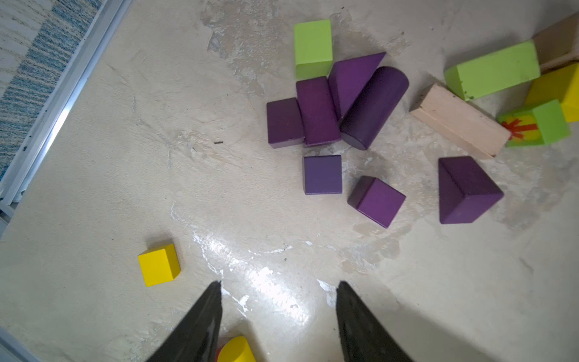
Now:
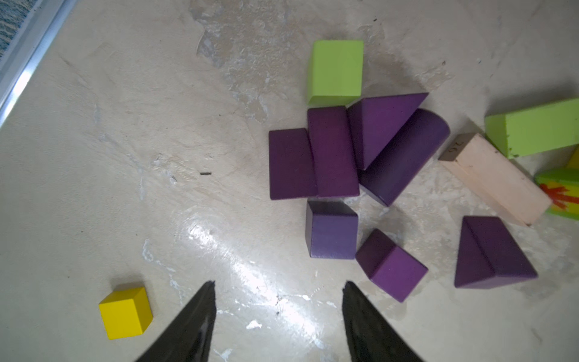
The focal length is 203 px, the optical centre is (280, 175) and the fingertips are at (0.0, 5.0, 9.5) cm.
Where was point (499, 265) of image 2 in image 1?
[469, 189]
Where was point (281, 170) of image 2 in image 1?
[276, 124]
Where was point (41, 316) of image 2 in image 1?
[91, 275]
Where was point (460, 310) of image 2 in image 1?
[450, 245]
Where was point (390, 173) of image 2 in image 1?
[363, 118]
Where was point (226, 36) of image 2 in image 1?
[229, 35]
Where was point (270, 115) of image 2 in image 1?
[266, 90]
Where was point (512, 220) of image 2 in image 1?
[480, 155]
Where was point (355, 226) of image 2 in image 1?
[339, 164]
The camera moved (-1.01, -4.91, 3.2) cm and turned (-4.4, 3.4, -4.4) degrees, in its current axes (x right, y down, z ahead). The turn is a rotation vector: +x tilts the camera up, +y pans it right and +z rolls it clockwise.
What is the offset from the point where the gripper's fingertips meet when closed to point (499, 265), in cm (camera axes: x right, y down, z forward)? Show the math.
In image 1: (469, 189)
Lens distortion: small
Corrected for the turn = (469, 189) rotated by (4.4, -3.4, 4.4) degrees = (446, 186)
Disparity in y = 186 - 265 = -79 px
Pixels from centre = 186 - 175 = 11 px
Depth = (focal length * move down - pixels from centre * move ahead) / disparity = (203 * (-4.91) - 11 * 3.2) / (-79) = (-996.73 - 35.2) / (-79) = -1031.93 / (-79) = 13.1 cm
Right of the camera ≈ 14.2 cm
Down from the camera ≈ 5.4 cm
From the fingertips = (right, down, depth) - fingertips = (14.2, 5.4, 13.1) - (0.0, 5.0, 9.5) = (14.2, 0.4, 3.6) cm
Between the fingers? no
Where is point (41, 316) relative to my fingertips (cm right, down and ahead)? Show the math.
In image 1: (91, 275)
Lens distortion: small
Corrected for the turn = (91, 275) rotated by (4.4, -3.4, 4.4) degrees = (67, 246)
Disparity in y = 246 - 316 = -70 px
Pixels from centre = 246 - 175 = 71 px
Depth = (focal length * move down - pixels from centre * move ahead) / disparity = (203 * (-4.91) - 71 * 3.2) / (-70) = (-996.73 - 227.2) / (-70) = -1223.93 / (-70) = 17.5 cm
Right of the camera ≈ -20.6 cm
Down from the camera ≈ 11.5 cm
From the fingertips = (right, down, depth) - fingertips = (-20.6, 11.5, 17.5) - (0.0, 5.0, 9.5) = (-20.6, 6.5, 8.0) cm
Between the fingers? no
